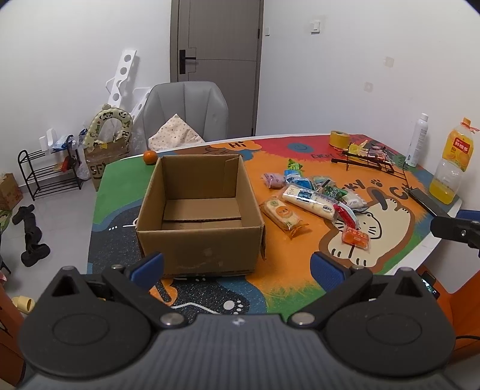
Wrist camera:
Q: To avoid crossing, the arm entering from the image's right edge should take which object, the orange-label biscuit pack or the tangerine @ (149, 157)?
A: the orange-label biscuit pack
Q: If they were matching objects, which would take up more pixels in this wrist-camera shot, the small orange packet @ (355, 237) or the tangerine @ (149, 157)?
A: the small orange packet
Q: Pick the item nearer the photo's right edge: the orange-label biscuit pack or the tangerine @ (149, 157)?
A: the orange-label biscuit pack
